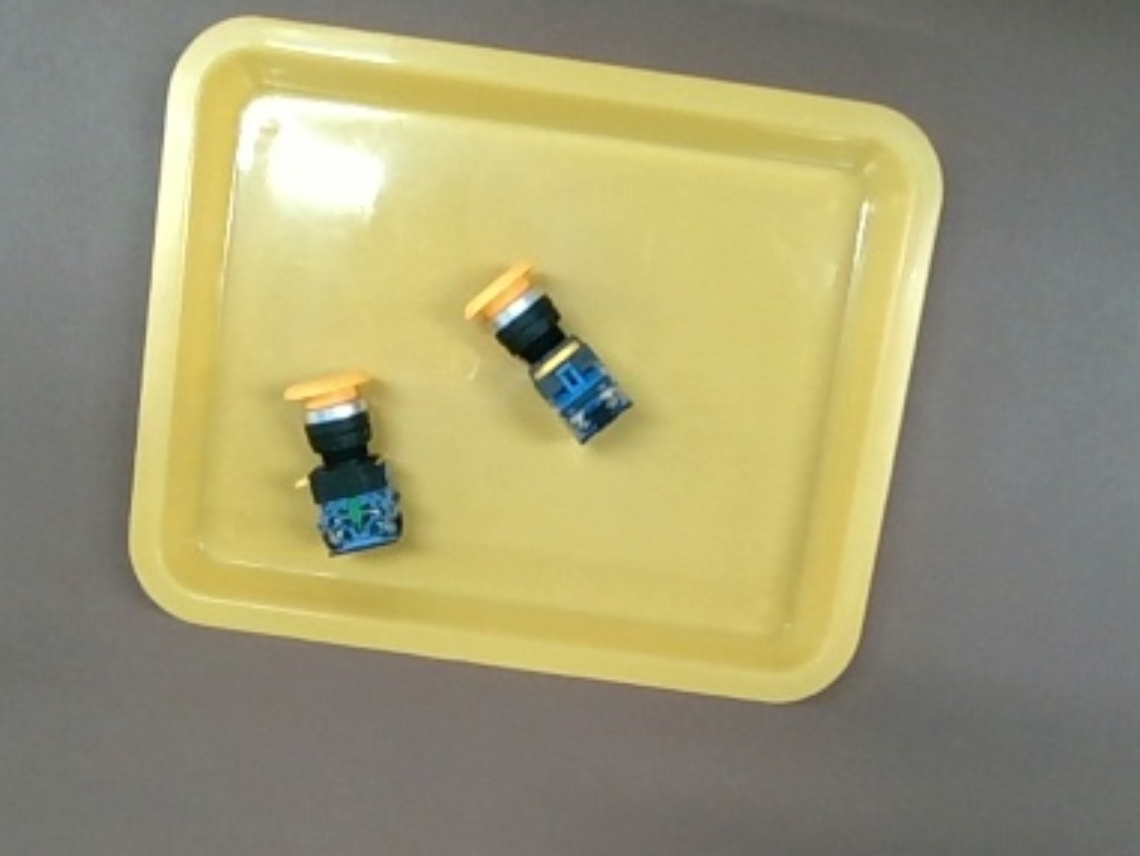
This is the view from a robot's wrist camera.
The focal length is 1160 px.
Ignore everything else; how wide is the yellow tray, in inches? 13.3
